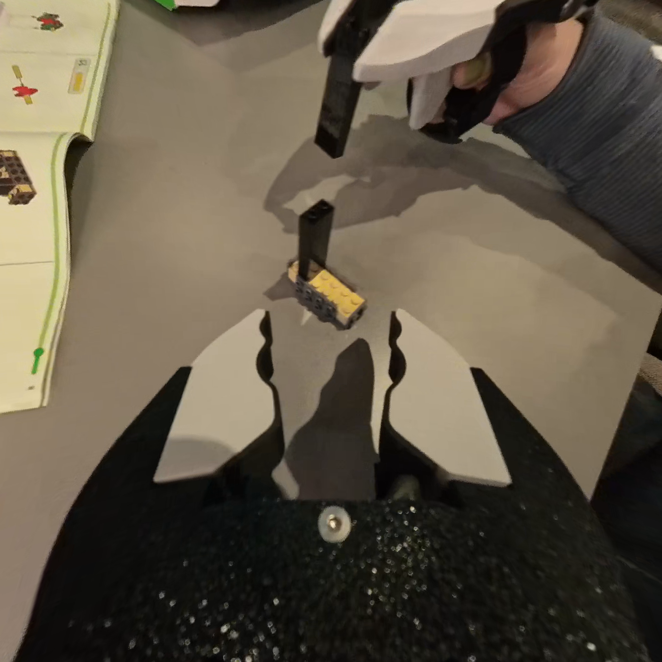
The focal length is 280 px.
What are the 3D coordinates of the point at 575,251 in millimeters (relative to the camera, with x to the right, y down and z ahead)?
(191, -62, 217)

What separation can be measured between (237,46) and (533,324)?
1.177 feet

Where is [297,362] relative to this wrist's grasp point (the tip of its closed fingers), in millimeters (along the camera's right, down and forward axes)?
(-20, 27, 17)

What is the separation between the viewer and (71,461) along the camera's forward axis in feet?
0.431

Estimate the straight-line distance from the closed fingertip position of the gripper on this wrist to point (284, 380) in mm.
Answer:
47

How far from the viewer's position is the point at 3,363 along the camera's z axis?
0.468ft

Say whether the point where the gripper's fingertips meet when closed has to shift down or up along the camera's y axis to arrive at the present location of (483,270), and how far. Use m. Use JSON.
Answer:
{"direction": "up", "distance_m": 0.035}

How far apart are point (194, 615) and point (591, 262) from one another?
11.65 inches

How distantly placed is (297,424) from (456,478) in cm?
10.0

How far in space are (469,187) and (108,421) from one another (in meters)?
0.294

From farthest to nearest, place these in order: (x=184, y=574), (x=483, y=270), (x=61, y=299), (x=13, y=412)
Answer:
(x=483, y=270) > (x=61, y=299) > (x=13, y=412) > (x=184, y=574)

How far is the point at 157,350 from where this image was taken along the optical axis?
155 millimetres

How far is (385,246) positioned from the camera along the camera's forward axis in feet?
0.652

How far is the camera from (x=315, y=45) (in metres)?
0.281

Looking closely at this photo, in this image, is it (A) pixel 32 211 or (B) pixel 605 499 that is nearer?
(A) pixel 32 211

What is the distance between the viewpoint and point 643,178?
0.188 metres

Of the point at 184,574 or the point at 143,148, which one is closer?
the point at 184,574

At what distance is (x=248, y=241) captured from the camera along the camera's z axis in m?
0.187

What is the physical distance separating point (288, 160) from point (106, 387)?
0.198m

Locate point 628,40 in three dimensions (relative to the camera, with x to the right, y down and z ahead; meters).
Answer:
(0.178, -0.174, 0.167)

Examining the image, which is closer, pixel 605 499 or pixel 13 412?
pixel 13 412

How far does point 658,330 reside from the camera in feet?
0.878

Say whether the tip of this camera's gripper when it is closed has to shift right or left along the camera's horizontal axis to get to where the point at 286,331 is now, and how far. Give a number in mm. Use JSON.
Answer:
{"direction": "left", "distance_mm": 27}

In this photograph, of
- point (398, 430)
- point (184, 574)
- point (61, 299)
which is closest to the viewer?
point (184, 574)

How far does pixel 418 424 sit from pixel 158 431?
0.219 ft

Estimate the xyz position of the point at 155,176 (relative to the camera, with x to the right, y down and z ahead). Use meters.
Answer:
(-0.125, -0.110, 0.198)

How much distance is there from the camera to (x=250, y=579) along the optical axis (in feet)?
0.142
